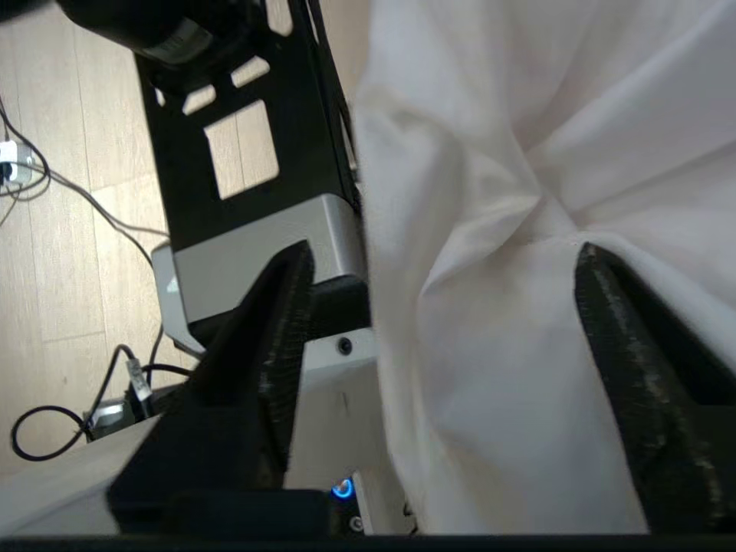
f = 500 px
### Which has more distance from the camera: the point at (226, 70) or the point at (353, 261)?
point at (226, 70)

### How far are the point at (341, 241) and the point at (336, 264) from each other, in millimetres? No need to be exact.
18

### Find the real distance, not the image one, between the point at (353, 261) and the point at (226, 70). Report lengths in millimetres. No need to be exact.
197

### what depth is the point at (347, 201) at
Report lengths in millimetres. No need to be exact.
355

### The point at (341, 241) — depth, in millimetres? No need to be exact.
338

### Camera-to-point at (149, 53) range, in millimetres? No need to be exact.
370

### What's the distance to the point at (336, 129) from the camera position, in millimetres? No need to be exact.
369

